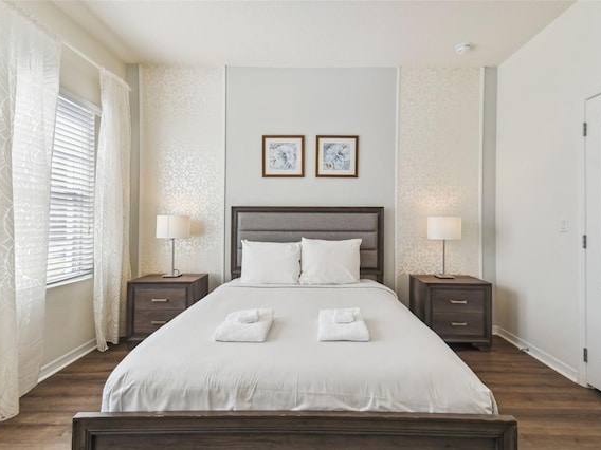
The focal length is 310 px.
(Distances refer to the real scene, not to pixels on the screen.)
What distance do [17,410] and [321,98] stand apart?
3.51 meters

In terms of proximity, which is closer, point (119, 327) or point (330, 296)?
point (330, 296)

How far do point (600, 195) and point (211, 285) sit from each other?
3.49m

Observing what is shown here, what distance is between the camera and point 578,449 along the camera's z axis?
5.22 ft

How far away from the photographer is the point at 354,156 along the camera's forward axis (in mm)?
3333

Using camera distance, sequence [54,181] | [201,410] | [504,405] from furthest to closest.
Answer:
[54,181] > [504,405] > [201,410]

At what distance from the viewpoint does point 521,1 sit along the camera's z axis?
2.28m

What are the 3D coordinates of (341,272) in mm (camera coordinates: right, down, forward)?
(381, 435, 2816)

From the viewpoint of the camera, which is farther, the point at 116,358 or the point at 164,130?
the point at 164,130

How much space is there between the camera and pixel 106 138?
2.92m

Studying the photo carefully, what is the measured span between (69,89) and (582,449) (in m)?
4.30

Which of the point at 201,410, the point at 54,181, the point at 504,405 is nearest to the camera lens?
the point at 201,410

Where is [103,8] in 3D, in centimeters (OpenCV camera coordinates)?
(-158, -174, 250)

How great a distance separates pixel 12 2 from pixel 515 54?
4.13 m

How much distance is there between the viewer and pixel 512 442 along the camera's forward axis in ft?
3.70

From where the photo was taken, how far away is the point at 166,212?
3.41 m

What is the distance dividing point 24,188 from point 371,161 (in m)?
2.95

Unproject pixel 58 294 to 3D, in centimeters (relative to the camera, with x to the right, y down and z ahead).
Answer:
(-198, 57, 257)

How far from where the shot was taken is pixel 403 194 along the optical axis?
3.32m

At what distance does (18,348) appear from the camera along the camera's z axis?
206 centimetres

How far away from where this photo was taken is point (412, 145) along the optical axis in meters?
3.32

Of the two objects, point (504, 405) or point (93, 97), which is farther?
point (93, 97)

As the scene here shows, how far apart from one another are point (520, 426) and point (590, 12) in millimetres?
2929
